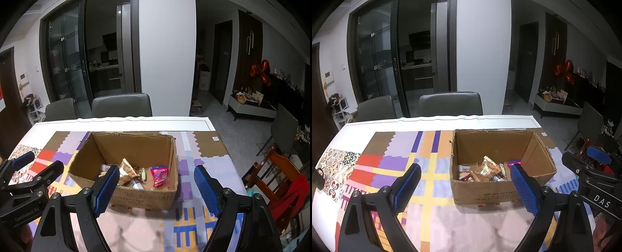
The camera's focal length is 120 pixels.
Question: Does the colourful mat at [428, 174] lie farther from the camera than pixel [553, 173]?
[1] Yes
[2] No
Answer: 1

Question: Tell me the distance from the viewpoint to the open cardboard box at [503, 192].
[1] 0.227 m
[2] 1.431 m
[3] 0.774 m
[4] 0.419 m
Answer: 1

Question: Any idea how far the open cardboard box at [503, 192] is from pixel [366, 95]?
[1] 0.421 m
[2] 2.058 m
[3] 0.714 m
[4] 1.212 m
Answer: 2

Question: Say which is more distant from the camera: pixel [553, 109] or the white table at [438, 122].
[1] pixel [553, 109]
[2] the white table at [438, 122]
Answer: 1

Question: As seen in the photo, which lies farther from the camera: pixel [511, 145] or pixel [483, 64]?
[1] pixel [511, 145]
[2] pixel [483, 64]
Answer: 2

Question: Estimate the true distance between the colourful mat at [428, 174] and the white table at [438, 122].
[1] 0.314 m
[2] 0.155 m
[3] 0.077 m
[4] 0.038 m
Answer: 1

